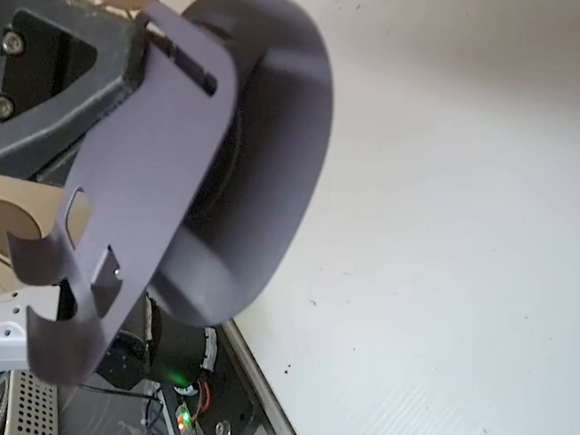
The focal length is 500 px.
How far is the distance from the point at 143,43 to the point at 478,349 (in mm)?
249

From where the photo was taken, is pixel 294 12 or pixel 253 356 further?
pixel 253 356

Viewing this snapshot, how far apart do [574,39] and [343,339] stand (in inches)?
8.38

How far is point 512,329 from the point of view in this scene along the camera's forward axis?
0.299 m

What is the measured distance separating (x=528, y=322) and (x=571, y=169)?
0.076 meters

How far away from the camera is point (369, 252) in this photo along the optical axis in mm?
383

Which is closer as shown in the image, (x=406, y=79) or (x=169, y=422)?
(x=406, y=79)

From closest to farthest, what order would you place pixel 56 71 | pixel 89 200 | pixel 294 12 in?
pixel 294 12 < pixel 89 200 < pixel 56 71

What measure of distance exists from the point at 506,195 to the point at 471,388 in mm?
101

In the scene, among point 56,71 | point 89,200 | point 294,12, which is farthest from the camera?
point 56,71

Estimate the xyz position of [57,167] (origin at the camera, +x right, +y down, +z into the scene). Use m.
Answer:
(-0.084, -0.017, 0.168)

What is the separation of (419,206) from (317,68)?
0.266 m

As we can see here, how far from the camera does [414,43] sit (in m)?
0.416

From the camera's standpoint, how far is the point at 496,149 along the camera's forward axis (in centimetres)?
33.8

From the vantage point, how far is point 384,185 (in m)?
0.393

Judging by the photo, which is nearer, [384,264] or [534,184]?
[534,184]

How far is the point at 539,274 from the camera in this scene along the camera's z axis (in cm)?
29.8

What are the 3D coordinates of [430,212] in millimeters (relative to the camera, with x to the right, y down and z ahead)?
(83, -4, 358)

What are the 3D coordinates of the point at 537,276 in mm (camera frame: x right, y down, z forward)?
(118, 27, 298)

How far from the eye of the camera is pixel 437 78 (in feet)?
1.272

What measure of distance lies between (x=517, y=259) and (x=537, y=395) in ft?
0.211

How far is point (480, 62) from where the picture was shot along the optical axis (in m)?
0.366

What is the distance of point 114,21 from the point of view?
130mm
